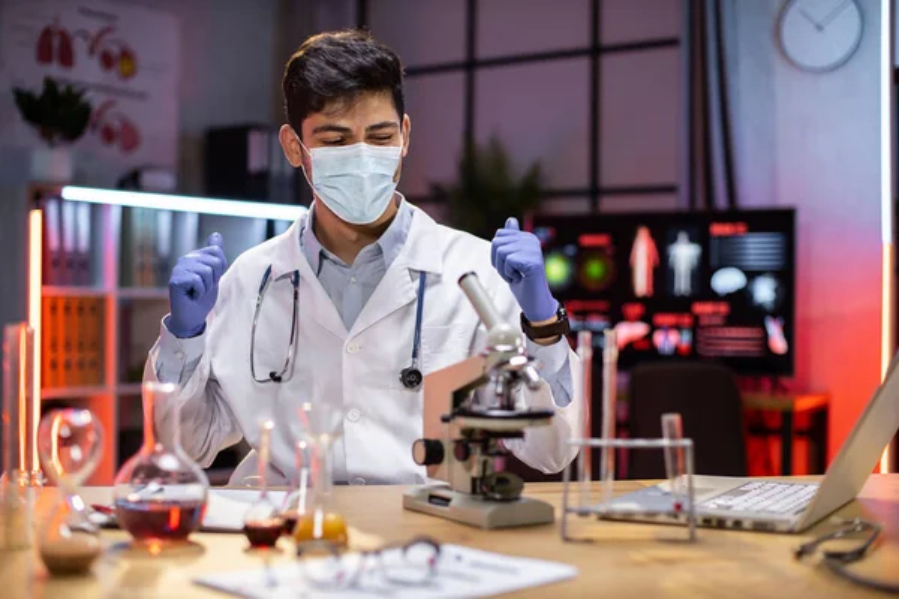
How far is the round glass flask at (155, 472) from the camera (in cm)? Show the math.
Edge pixels: (160, 382), (160, 543)
Physical span ≈ 19.3 cm
Apparent span = 543 - 382 = 161 px
Focal length ≈ 1080 px
Depth = focal length * physical span / apparent span = 1080 * 19.3 / 161 = 129.5 cm
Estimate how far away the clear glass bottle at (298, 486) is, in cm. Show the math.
Edge pixels: (307, 444), (286, 533)
Physical span ≈ 11.3 cm
Apparent span = sqrt((307 - 286)^2 + (533 - 444)^2) = 91 px
Depth = focal length * physical span / apparent span = 1080 * 11.3 / 91 = 134.1 cm
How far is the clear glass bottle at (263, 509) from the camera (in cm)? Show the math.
Edge pixels: (264, 422), (263, 549)
Physical span ≈ 15.3 cm
Apparent span = sqrt((264 - 263)^2 + (549 - 422)^2) = 127 px
Depth = focal length * physical span / apparent span = 1080 * 15.3 / 127 = 130.1 cm
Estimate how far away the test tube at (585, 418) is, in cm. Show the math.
Edge pixels: (584, 330), (584, 506)
Physical span ≈ 22.7 cm
Apparent span = 506 - 330 = 176 px
Depth = focal length * physical span / apparent span = 1080 * 22.7 / 176 = 139.3 cm
